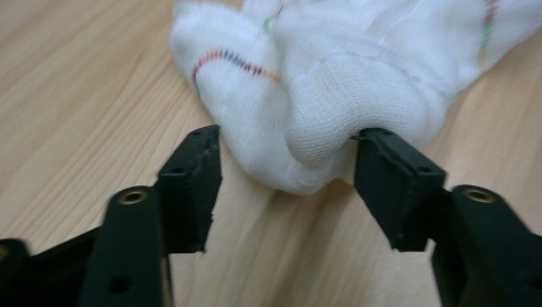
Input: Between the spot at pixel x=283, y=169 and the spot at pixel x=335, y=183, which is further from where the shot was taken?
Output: The spot at pixel x=335, y=183 sits farther back.
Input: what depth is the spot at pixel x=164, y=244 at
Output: The spot at pixel x=164, y=244 sits about 62 millimetres away.
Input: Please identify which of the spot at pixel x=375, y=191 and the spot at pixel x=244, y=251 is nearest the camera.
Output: The spot at pixel x=375, y=191 is nearer.
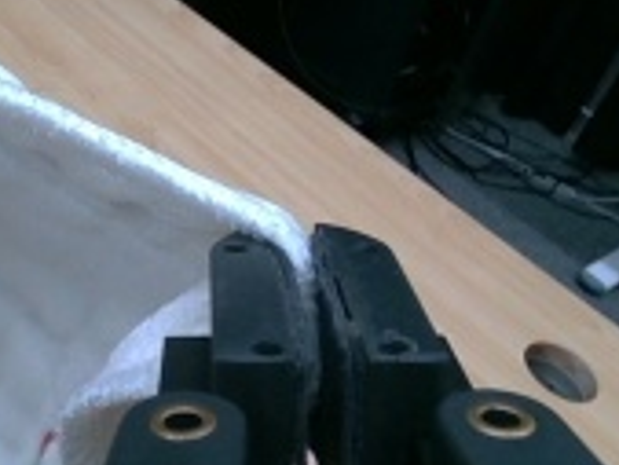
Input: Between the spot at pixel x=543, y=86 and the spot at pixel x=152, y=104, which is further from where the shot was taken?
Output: The spot at pixel x=543, y=86 sits farther back.
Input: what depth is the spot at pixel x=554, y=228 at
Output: The spot at pixel x=554, y=228 sits about 1974 millimetres away.
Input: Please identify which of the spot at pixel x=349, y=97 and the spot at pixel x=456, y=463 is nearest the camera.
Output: The spot at pixel x=456, y=463 is nearer.
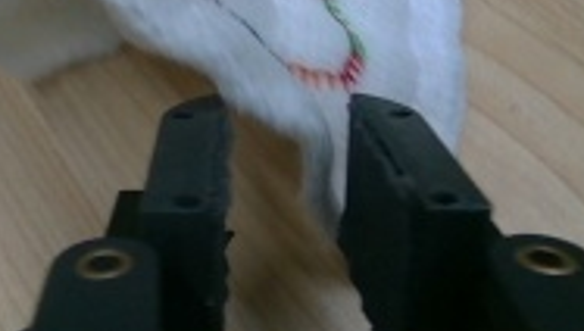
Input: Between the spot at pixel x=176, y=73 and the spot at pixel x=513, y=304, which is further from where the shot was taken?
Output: The spot at pixel x=176, y=73 sits farther back.
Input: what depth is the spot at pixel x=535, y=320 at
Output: The spot at pixel x=535, y=320 sits about 65 millimetres away.
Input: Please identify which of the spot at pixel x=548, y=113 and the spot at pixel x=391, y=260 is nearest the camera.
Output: The spot at pixel x=391, y=260 is nearer.
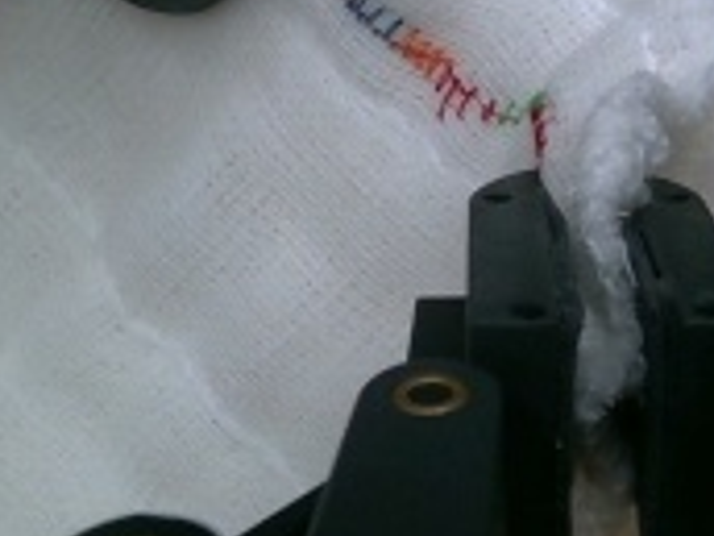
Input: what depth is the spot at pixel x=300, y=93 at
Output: The spot at pixel x=300, y=93 sits about 107 millimetres away.
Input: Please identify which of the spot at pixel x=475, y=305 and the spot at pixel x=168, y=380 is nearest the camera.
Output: The spot at pixel x=475, y=305 is nearer.
